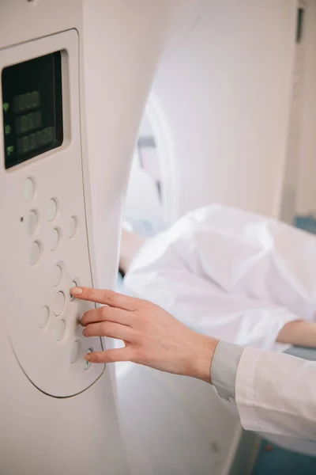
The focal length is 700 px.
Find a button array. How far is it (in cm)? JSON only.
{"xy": [56, 269], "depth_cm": 86.8}
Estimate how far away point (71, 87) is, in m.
0.835
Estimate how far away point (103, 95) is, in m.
0.896
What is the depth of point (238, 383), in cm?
98.4
